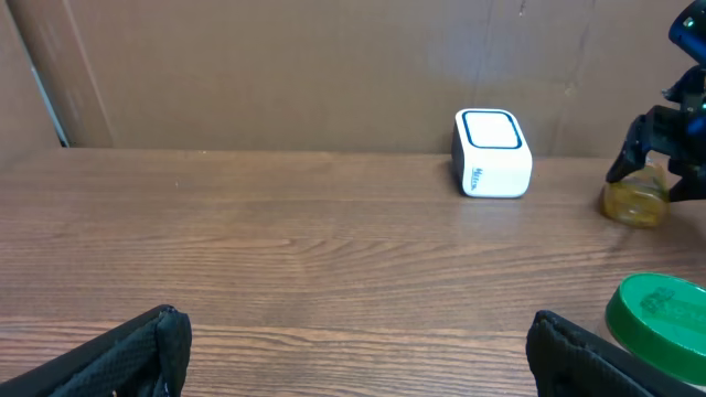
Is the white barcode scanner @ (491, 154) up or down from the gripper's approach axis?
Down.

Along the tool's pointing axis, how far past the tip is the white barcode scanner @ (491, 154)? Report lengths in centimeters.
Roughly 37.9 cm.

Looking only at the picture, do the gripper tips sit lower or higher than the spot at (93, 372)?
Higher.

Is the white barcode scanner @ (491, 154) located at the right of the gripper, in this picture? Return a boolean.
True

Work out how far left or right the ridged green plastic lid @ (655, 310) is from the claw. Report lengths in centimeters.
Right by 18.2 cm.

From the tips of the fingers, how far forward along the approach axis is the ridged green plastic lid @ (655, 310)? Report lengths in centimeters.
Roughly 9.2 cm.

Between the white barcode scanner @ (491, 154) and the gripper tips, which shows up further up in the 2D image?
The white barcode scanner @ (491, 154).

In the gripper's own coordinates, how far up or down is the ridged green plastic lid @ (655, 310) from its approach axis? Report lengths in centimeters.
Down by 8.1 cm.

